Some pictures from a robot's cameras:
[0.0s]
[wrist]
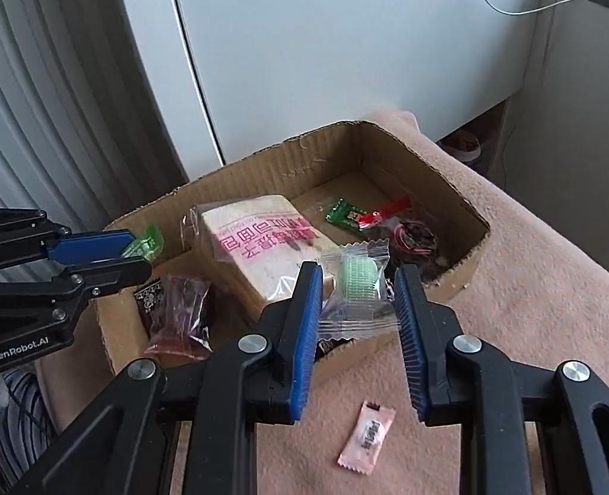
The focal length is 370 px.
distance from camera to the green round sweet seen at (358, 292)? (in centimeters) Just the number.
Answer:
12.3
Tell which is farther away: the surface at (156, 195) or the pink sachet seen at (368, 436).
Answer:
surface at (156, 195)
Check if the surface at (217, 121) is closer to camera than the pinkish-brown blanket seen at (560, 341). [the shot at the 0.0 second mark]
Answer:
No.
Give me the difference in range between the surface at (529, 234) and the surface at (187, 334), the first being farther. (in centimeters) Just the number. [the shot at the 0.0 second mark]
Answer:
4.0
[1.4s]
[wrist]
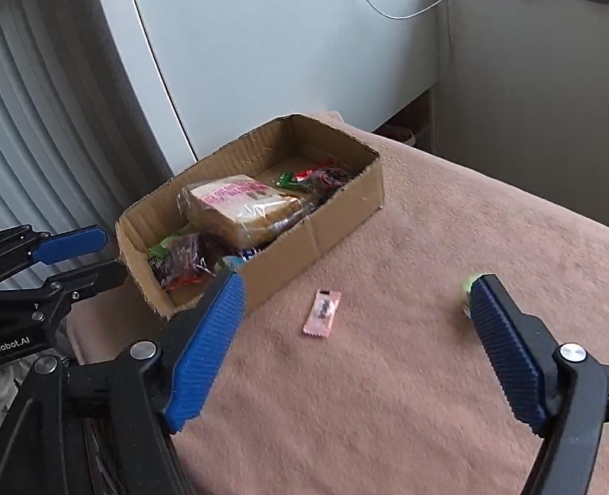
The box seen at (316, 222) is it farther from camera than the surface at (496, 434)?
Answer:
Yes.
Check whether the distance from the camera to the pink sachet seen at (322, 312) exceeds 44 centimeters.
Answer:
No.
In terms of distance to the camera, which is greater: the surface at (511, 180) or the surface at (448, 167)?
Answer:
surface at (511, 180)
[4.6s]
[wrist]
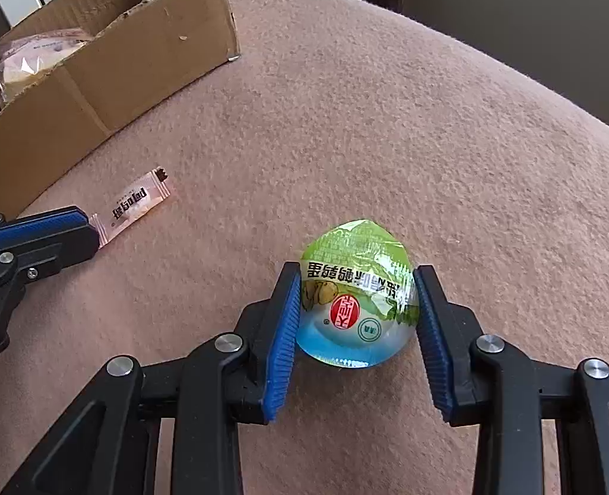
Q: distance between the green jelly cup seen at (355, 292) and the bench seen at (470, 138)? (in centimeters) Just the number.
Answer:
9.8
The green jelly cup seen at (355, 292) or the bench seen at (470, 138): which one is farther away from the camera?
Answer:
bench
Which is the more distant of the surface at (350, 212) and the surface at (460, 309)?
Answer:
surface at (350, 212)
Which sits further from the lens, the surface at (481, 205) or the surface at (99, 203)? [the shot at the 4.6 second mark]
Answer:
surface at (99, 203)
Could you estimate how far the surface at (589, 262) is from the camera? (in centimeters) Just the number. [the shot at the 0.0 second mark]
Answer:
25.0
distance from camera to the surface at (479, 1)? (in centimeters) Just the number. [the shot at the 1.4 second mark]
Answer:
55.5
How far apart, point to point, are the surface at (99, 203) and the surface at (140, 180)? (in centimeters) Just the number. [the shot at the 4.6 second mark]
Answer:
2.8
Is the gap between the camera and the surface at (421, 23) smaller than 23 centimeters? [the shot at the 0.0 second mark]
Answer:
No.
